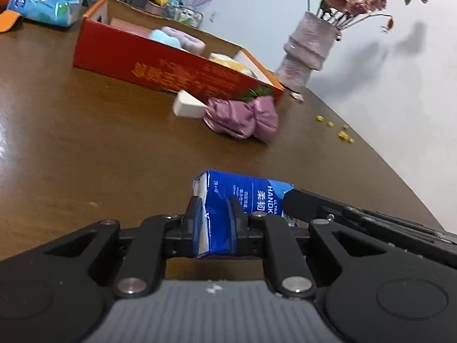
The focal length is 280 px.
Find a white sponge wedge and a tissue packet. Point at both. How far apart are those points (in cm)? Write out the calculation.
White sponge wedge: at (188, 105), depth ≈ 36.6 cm
Tissue packet: at (44, 4), depth ≈ 39.5 cm
Offset across the image ≈ 32.8 cm
Depth offset = 39.5 - 36.6 = 2.9 cm
Distance = √(offset across the image² + depth offset²) = √(32.8² + 2.9²) = 32.9 cm
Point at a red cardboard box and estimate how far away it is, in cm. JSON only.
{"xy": [149, 66], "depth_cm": 37.4}
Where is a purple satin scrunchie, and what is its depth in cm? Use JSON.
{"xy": [243, 117], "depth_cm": 37.0}
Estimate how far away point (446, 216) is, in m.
0.518
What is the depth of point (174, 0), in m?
2.338
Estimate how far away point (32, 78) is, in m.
0.280
